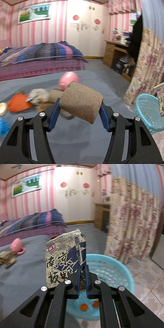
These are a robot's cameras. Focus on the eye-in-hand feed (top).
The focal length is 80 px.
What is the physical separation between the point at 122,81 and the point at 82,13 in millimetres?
2258

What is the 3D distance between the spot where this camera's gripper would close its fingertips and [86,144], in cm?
13.2

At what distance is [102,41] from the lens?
2.429 m

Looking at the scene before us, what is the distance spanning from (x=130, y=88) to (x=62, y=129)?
84.5 centimetres

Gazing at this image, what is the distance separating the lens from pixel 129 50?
1181 millimetres

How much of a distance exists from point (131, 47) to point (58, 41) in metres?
2.413

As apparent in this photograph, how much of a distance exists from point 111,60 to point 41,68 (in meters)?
1.717

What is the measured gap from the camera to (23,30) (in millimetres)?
1754

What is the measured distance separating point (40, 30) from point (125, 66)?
293.4cm

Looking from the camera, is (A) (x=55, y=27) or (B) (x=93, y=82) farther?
(A) (x=55, y=27)

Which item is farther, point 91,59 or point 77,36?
point 91,59

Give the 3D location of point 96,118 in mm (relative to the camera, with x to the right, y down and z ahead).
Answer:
(47, 117, 225)

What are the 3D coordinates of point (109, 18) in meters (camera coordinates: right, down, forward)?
(1.051, -2.318, 2.025)

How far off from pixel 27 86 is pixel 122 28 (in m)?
2.715

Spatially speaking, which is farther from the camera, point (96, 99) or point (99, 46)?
point (99, 46)

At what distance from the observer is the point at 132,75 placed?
1.352m

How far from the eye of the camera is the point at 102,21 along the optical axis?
2038 millimetres

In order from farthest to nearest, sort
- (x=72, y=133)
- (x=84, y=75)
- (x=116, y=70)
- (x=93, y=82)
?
(x=116, y=70)
(x=84, y=75)
(x=93, y=82)
(x=72, y=133)

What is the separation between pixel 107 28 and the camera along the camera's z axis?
87.88 inches

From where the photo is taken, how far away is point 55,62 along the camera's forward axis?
3.203 feet

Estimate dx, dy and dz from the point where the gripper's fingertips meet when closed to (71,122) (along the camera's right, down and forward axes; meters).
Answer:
(-0.026, 0.088, 0.078)

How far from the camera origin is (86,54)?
8.282 feet

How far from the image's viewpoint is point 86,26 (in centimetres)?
201.0

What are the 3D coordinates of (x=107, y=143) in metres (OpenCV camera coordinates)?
(0.070, 0.166, 0.153)

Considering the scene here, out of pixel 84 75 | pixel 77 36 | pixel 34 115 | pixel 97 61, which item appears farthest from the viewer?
pixel 97 61

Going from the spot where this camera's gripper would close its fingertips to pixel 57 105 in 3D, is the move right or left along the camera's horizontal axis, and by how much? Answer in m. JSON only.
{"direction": "left", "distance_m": 0.027}

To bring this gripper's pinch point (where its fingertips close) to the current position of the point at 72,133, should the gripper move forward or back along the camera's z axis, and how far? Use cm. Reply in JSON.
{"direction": "forward", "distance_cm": 4.6}
